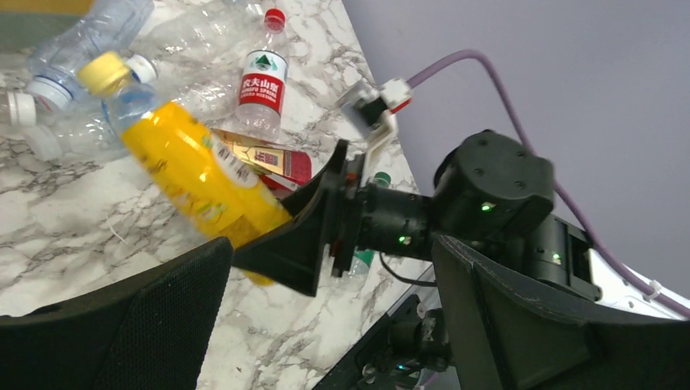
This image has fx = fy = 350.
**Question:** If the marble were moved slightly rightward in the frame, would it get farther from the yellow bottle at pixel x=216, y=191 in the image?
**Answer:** no

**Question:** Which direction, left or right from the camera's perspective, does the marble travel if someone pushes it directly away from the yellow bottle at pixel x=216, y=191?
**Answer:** left

